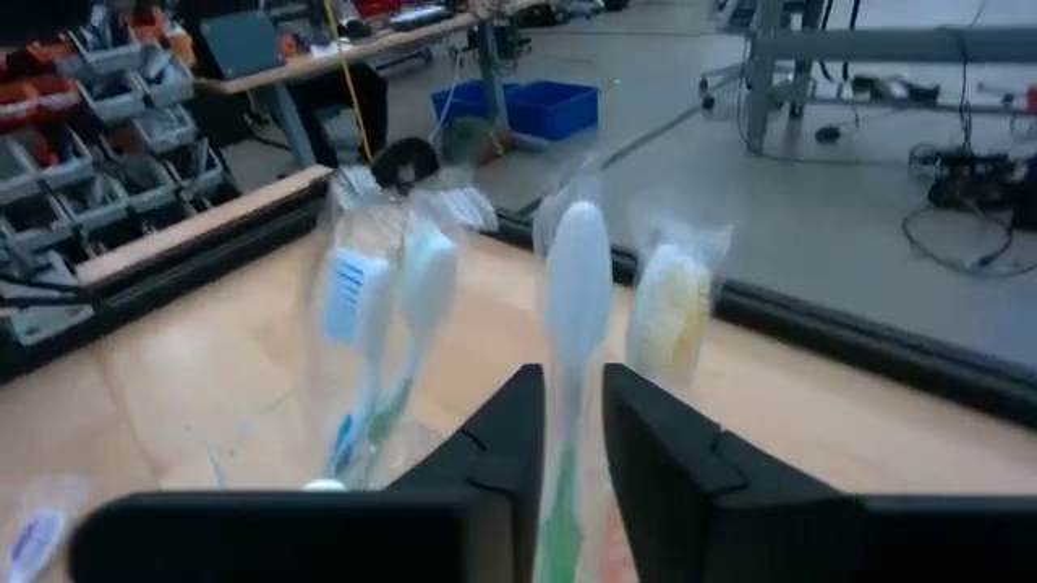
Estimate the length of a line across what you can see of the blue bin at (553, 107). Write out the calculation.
Physical size ≈ 52.8 cm
Opposite edges: (507, 110), (597, 110)
Size in the image = 597 − 507 = 90 px
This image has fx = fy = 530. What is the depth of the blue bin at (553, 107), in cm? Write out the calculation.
Depth = focal length × physical size / size in the image = 530 × 52.8 / 90 = 310.9 cm
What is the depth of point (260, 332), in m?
0.41
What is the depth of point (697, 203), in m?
2.18
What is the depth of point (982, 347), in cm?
133.5
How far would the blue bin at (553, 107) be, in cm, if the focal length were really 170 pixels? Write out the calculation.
Depth = focal length × physical size / size in the image = 170 × 52.8 / 90 = 99.7 cm
